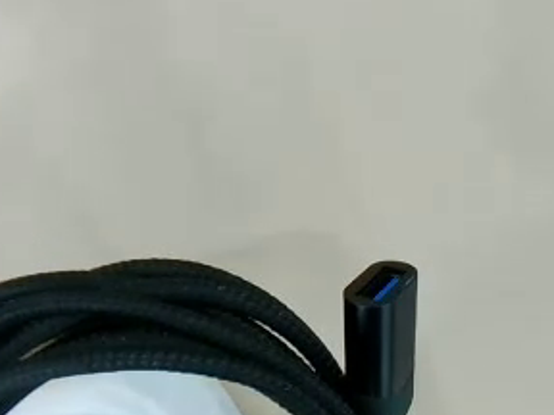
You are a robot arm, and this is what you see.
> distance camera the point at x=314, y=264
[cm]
36.3 cm.
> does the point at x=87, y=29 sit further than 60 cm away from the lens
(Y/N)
N
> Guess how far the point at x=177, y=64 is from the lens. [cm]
It's roughly 33.8 cm from the lens.
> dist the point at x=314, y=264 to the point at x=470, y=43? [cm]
approx 13.8 cm
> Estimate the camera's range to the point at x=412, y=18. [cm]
I'd estimate 31.1 cm.
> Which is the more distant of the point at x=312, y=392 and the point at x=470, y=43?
The point at x=470, y=43 is further.
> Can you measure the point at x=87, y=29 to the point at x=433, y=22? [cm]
Around 16.9 cm, point to point.
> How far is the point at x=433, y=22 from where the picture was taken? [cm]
I'd say 31.0 cm.
